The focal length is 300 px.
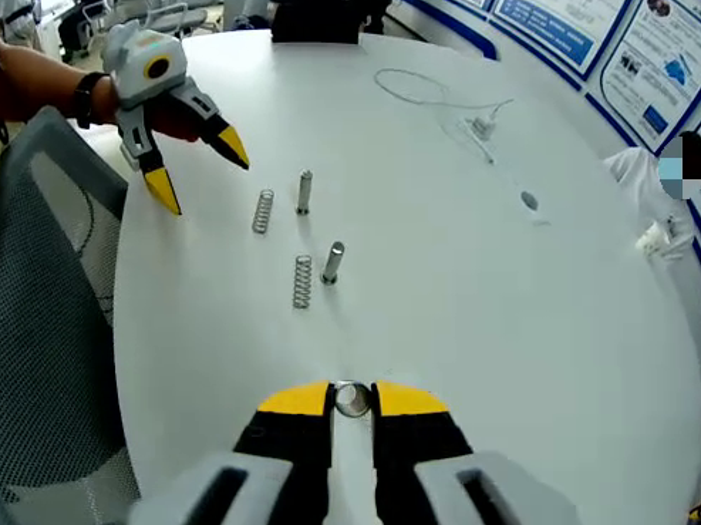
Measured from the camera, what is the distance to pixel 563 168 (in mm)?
544

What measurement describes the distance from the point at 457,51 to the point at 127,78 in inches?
40.11

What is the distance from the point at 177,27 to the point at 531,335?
8.610 feet

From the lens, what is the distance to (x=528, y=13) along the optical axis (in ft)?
4.814

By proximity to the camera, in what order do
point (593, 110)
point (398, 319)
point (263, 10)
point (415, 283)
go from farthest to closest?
point (593, 110) > point (263, 10) > point (415, 283) > point (398, 319)

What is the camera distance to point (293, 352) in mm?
255

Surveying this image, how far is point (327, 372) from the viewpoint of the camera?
0.830 feet

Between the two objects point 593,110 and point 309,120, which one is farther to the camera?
point 593,110

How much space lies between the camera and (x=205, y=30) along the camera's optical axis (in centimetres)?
210.5

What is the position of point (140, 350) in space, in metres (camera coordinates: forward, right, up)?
(0.220, -0.194, -0.085)

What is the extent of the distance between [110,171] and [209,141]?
0.507 feet

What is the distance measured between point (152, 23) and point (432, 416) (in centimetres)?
270.1

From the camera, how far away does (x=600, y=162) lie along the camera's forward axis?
66.1 centimetres

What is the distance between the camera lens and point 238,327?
25.5 centimetres

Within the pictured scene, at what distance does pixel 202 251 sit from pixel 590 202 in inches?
29.04

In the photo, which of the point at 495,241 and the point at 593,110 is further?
the point at 593,110

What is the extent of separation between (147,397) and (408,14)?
170.84 inches

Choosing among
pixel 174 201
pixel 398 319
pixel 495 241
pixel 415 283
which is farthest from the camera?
pixel 495 241

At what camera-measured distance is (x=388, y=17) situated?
10.711 feet

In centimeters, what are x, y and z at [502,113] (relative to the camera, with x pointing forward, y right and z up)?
(59.8, 37.4, 35.9)

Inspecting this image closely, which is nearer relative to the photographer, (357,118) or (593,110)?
(357,118)

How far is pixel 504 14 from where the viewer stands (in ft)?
5.565

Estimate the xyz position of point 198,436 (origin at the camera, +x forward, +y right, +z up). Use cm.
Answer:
(19.9, -12.8, -14.9)
